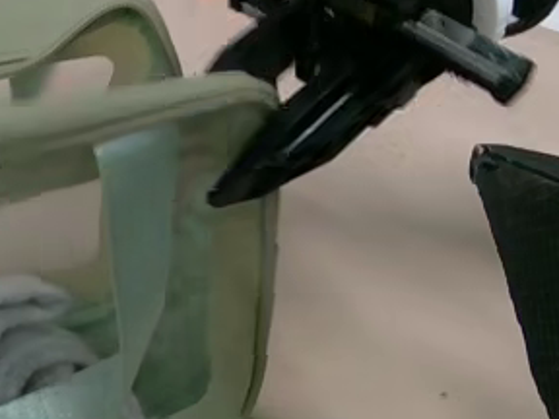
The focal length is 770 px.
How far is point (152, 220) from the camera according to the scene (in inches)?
8.20

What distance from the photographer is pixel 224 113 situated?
8.36 inches

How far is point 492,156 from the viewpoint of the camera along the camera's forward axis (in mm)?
103

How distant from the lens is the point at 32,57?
8.25 inches

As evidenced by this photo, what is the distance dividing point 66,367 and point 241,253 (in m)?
0.069

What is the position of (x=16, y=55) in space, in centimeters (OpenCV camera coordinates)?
(-7.4, -4.4, 20.8)

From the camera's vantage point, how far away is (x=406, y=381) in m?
0.328

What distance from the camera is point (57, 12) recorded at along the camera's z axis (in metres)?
0.219

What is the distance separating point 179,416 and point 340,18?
142mm

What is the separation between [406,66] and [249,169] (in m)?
0.061

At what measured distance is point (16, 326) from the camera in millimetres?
255

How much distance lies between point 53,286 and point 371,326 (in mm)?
146

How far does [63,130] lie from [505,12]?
5.85 inches

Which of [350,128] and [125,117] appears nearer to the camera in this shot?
[125,117]

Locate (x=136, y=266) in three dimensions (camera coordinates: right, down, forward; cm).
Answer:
(-3.9, 1.6, 21.1)

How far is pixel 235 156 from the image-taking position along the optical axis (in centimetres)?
22.6

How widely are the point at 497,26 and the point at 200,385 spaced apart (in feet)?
0.504

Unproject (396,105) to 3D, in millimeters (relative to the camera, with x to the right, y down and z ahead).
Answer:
(37, -34, 251)

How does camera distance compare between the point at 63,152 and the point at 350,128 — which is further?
the point at 350,128

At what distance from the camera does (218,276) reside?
251mm
